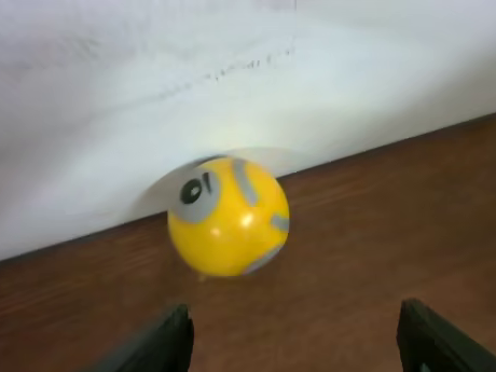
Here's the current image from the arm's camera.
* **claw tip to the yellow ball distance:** 0.068 m
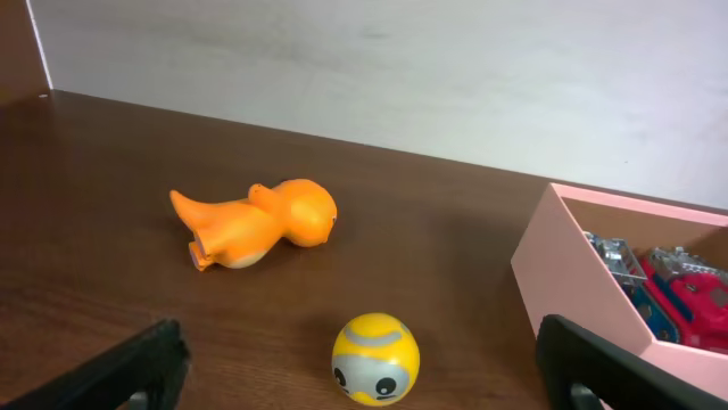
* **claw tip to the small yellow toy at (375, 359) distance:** 0.138 m
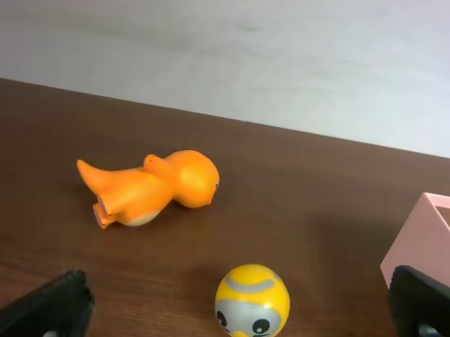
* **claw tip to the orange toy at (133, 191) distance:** 0.235 m
